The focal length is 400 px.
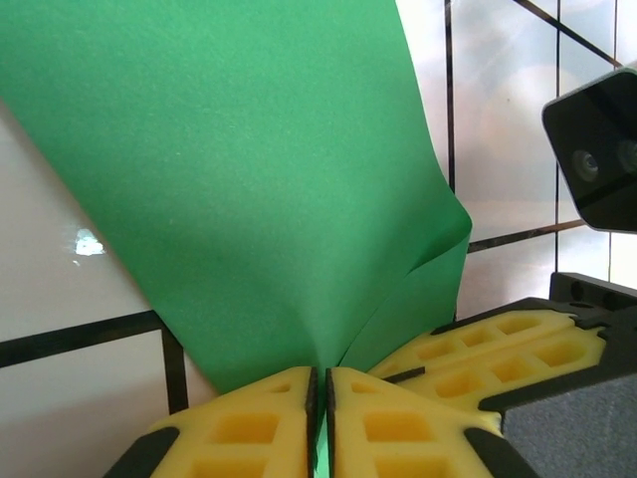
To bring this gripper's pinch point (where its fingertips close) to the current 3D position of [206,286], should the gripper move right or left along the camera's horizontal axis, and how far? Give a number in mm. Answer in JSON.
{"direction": "left", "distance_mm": 23}

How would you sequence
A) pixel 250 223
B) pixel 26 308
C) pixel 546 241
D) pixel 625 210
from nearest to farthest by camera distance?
1. pixel 26 308
2. pixel 250 223
3. pixel 625 210
4. pixel 546 241

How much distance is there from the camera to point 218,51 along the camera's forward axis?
7.9 cm

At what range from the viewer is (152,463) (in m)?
0.055

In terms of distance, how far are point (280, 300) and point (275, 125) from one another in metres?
0.039

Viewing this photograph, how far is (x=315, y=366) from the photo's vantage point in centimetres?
8.8

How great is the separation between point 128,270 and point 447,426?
61mm

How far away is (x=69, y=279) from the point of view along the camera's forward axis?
64mm

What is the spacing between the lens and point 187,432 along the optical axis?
2.47 inches

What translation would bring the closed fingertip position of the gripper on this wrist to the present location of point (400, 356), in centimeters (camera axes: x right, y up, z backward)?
(2.3, 0.1, -1.9)

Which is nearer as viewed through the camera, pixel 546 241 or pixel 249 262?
pixel 249 262

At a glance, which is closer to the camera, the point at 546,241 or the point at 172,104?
the point at 172,104

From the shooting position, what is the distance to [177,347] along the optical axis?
0.251 ft

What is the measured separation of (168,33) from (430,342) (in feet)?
0.331

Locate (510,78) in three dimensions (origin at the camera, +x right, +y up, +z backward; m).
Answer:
(0.080, 0.068, -0.162)

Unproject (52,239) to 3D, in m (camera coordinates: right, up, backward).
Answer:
(-0.042, 0.000, -0.062)

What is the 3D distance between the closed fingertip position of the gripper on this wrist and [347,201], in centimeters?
4.5

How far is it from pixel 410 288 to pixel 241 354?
0.187ft

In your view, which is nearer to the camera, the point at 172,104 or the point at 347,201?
the point at 172,104

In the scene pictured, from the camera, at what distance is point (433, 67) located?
0.126 metres

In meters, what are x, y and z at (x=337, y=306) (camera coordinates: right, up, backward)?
(0.005, -0.016, -0.100)

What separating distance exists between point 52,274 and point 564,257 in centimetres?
23.2

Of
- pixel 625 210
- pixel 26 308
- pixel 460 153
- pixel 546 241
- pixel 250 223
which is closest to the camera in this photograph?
pixel 26 308

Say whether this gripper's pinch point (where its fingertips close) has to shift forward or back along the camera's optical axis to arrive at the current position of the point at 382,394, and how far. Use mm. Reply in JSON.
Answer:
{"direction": "back", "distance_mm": 19}

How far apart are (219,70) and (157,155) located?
23 mm

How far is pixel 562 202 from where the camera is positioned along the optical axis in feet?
0.679

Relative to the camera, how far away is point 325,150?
97 mm
